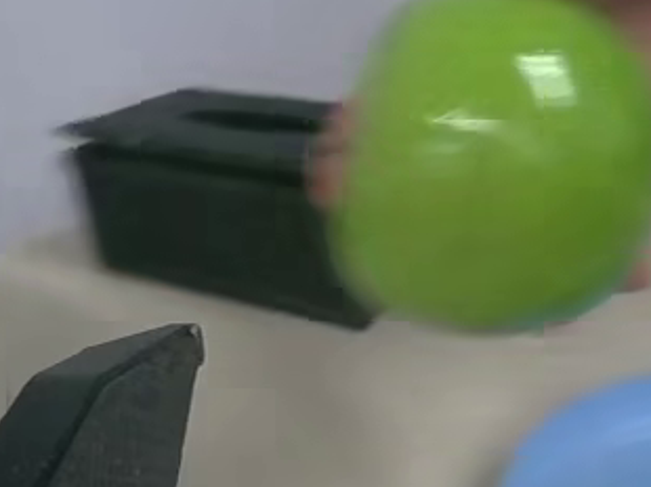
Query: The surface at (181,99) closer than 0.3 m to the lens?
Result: no
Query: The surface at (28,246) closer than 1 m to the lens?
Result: yes
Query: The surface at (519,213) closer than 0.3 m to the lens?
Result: yes
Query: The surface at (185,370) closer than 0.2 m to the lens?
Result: yes
